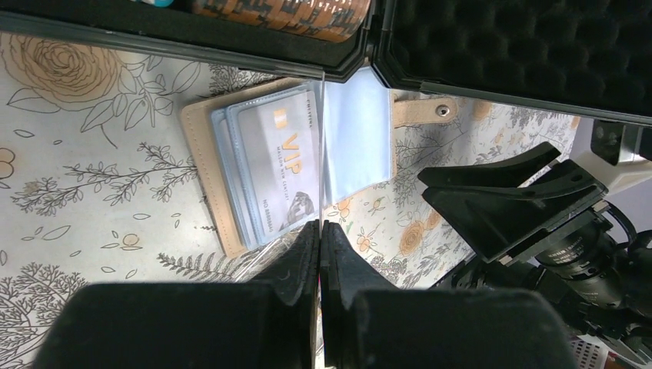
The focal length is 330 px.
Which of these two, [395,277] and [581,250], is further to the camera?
[395,277]

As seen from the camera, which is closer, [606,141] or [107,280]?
[107,280]

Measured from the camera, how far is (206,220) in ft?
0.67

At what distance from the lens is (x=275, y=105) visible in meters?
0.19

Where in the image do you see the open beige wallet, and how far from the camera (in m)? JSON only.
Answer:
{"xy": [261, 162], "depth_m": 0.198}

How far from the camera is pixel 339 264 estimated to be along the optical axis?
9.2 cm

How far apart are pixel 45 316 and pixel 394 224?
0.27 meters

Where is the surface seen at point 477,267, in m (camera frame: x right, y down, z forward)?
(0.228, 0.120, 0.500)

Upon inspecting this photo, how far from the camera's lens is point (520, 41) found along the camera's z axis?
18.5 cm

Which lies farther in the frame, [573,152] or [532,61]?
[573,152]

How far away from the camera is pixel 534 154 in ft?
0.99

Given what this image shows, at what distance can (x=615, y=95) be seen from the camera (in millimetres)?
184

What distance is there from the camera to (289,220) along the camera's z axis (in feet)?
0.75

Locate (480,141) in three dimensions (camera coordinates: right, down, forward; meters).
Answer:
(0.184, -0.055, 0.395)

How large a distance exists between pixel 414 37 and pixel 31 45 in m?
0.18

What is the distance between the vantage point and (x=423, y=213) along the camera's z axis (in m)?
0.36

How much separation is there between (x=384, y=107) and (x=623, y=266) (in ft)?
0.77
